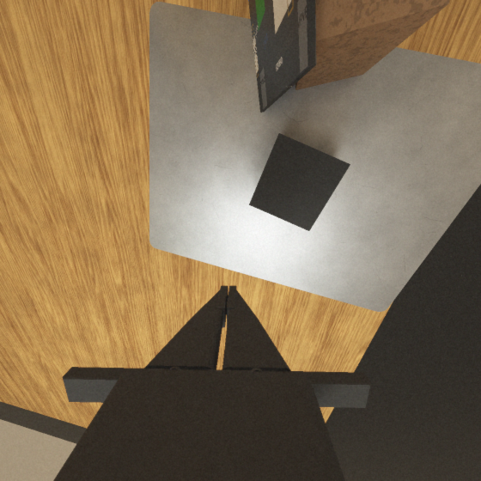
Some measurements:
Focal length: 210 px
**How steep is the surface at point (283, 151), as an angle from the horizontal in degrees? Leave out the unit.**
0

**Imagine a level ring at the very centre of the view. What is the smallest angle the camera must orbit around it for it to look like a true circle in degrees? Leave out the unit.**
28

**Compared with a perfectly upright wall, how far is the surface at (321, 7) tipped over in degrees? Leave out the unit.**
90

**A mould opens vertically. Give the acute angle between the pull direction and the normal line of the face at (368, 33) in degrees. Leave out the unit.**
90

